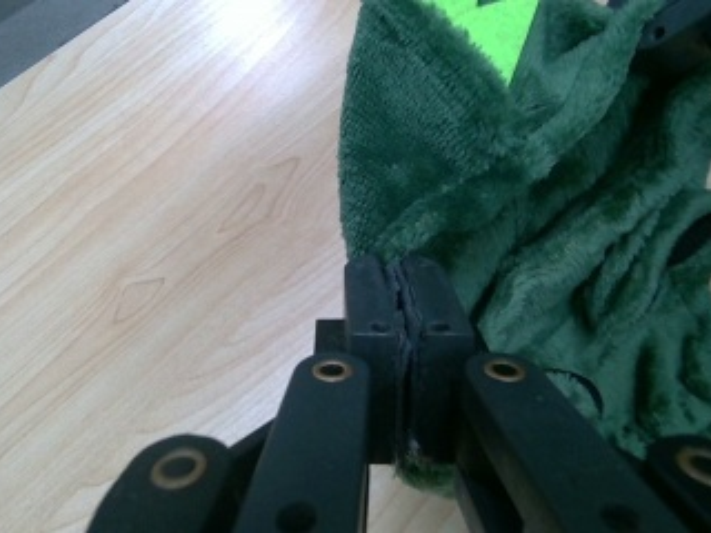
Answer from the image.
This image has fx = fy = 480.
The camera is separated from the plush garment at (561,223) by 15.4 centimetres.
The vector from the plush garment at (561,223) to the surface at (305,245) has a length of 13.3 centimetres.
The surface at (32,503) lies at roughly 20.1 centimetres from the camera.
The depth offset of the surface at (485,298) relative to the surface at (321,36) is -17.4 centimetres.
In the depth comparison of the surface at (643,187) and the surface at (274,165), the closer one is the surface at (643,187).
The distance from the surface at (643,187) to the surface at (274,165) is 18.4 centimetres.
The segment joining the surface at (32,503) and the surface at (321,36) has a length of 29.9 centimetres.
